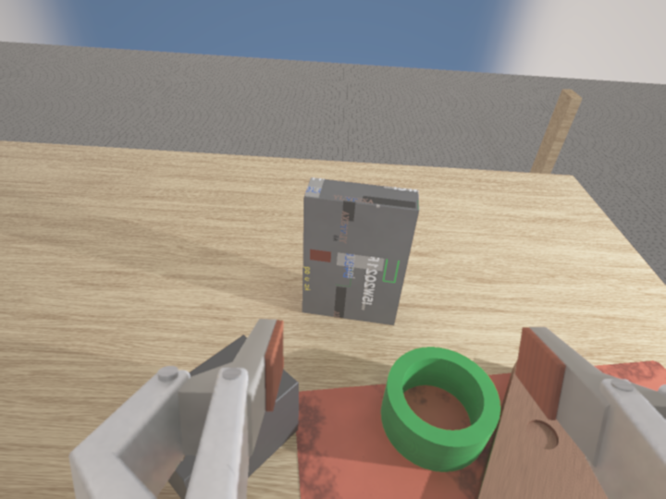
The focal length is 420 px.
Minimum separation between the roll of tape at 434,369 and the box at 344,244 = 2.8 inches
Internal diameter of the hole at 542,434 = 1.1 inches
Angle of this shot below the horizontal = 39 deg
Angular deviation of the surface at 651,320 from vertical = 90 deg
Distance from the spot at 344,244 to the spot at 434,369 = 6.3 inches
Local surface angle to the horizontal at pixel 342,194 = 0 deg
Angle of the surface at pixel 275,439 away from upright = 0 deg
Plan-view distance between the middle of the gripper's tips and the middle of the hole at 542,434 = 8.7 inches
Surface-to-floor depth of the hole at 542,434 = 0.2 inches
